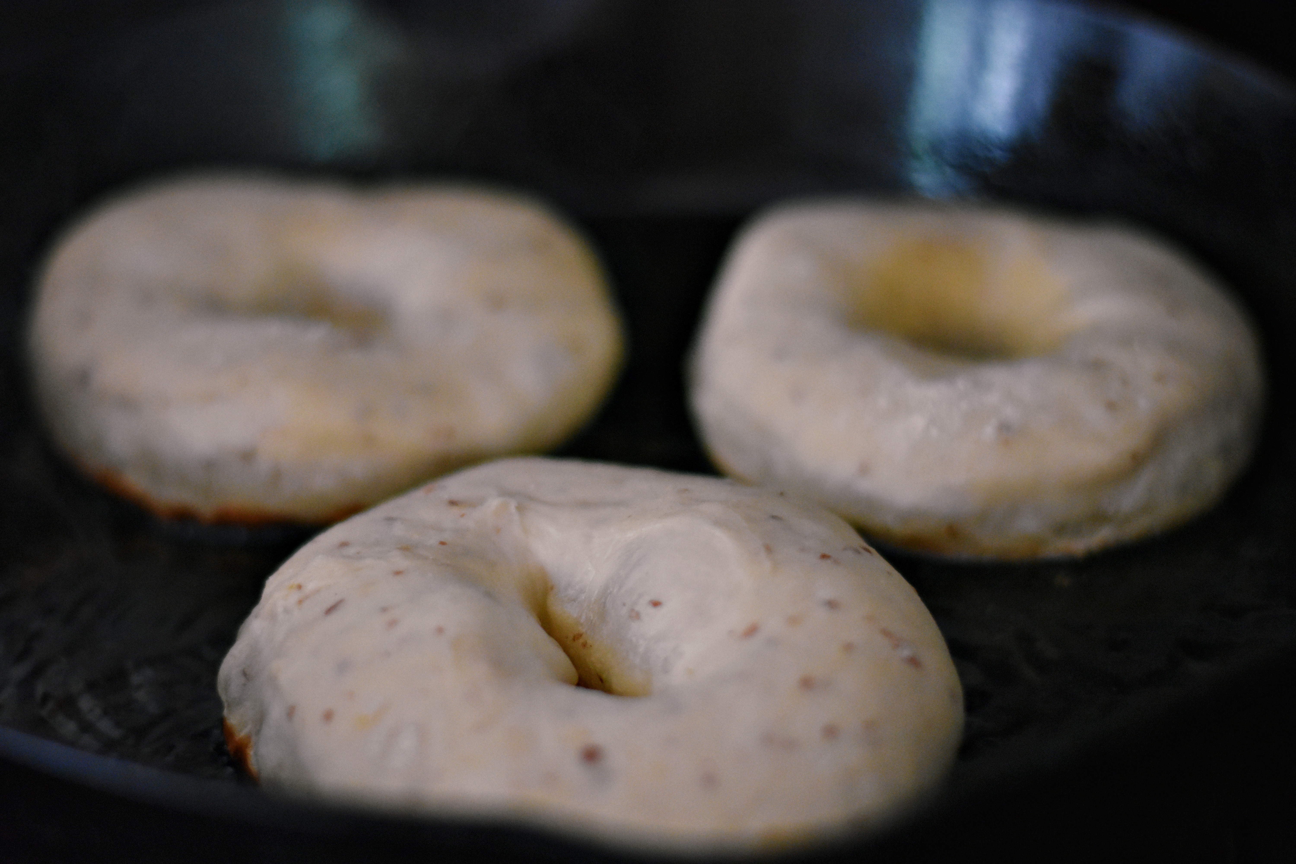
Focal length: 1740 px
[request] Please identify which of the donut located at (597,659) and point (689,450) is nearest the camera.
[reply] The donut located at (597,659).
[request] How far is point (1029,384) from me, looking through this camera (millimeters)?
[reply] 265 mm.
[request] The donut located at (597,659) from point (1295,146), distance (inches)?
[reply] 6.2 in.
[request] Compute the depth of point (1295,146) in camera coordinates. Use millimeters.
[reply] 301 mm.
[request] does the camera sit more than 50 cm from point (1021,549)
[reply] No.
